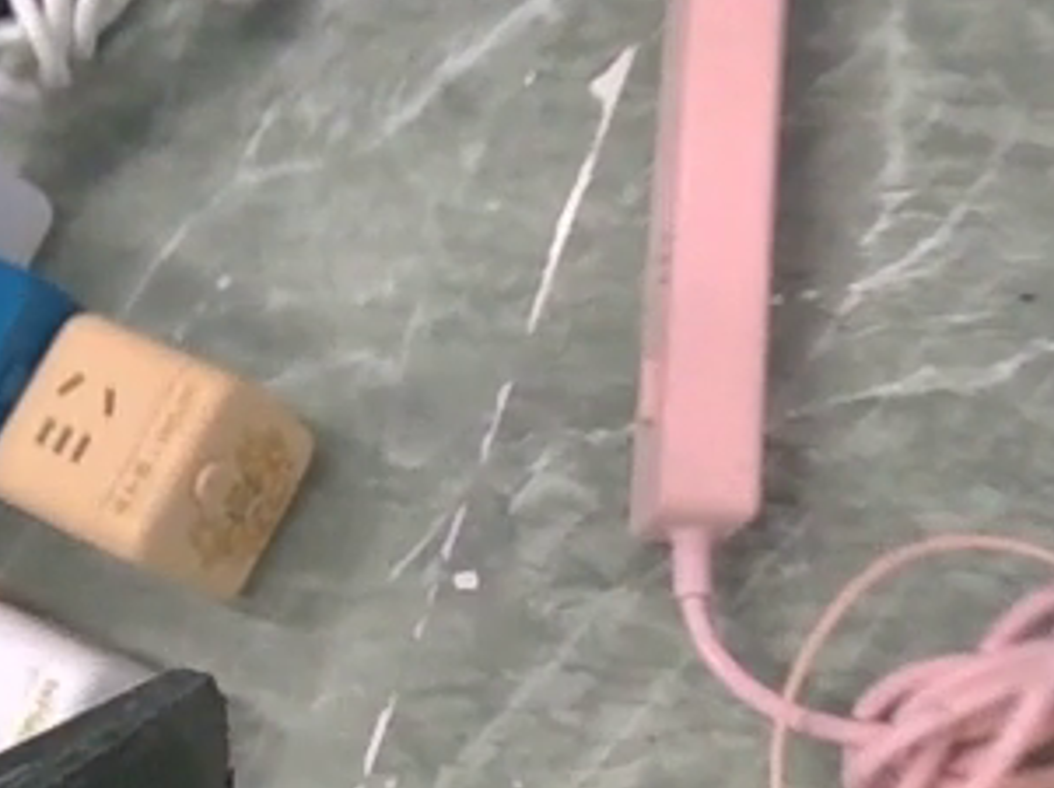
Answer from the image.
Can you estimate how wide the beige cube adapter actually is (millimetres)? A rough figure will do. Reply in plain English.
75 millimetres, roughly.
